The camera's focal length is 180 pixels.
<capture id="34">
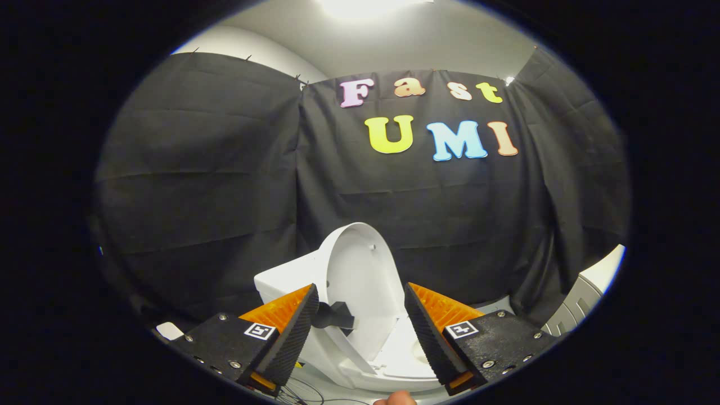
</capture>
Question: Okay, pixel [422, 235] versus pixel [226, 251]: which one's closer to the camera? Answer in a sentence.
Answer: From the camera's viewpoint, the closer of pixel [422, 235] and pixel [226, 251] is pixel [226, 251].

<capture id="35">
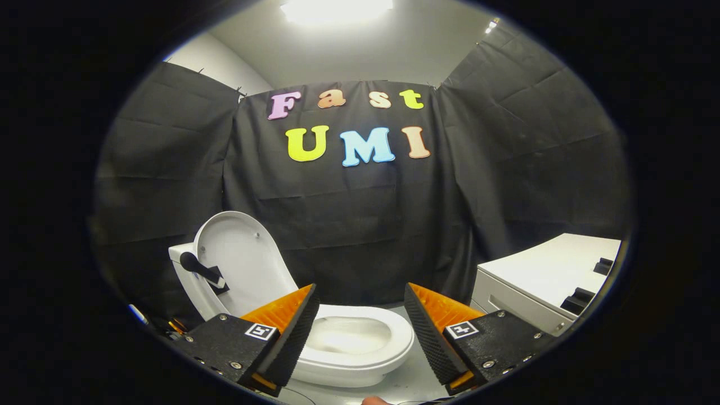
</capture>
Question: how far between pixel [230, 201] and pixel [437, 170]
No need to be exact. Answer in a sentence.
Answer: Pixel [230, 201] and pixel [437, 170] sit about 1.50 metres from each other.

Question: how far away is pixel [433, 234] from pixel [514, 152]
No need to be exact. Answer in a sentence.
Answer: The vector from pixel [514, 152] to pixel [433, 234] has a length of 0.82 metres.

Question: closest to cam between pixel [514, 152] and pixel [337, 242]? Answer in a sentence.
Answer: Pixel [514, 152] and pixel [337, 242] differ in depth, and the closer of them is pixel [514, 152].

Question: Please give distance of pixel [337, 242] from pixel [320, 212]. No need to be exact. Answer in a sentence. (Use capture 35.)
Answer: A string stretched from pixel [337, 242] to pixel [320, 212] would measure 0.24 metres.

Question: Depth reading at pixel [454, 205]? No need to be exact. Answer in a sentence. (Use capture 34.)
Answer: Looking through the camera, pixel [454, 205] is about 1.02 metres away.

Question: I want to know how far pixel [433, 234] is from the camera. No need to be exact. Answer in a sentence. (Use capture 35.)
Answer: The z-distance from the camera to pixel [433, 234] is 1.21 metres.

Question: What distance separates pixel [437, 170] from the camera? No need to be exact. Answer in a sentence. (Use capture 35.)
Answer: From where the picture was taken, pixel [437, 170] is about 1.25 metres away.

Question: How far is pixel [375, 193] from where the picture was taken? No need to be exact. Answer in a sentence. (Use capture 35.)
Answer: Pixel [375, 193] sits 1.21 metres from the camera.

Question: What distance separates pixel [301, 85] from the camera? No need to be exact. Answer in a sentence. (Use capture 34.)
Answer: Relative to the camera, pixel [301, 85] sits at a depth of 1.30 metres.

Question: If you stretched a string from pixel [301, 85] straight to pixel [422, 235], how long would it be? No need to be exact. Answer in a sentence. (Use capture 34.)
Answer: The vector from pixel [301, 85] to pixel [422, 235] has a length of 1.84 metres.

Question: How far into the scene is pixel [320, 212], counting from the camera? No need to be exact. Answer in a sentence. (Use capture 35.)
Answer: Judging by eye, pixel [320, 212] is 1.17 metres from the camera.

